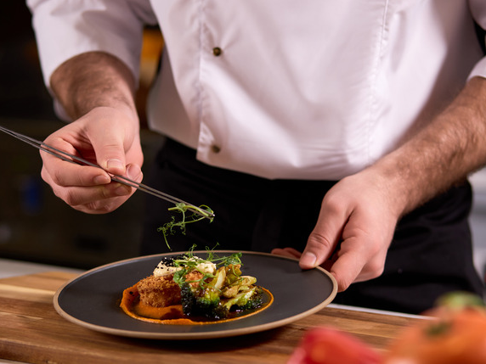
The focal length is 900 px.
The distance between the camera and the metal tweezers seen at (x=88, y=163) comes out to 84.7 cm.
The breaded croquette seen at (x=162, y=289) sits 86.7 cm from the camera.
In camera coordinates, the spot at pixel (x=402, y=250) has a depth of 104.8 cm.
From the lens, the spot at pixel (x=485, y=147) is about 98.8 cm away.
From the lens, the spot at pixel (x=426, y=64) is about 102.6 cm away.
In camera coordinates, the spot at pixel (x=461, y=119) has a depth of 98.2 cm.
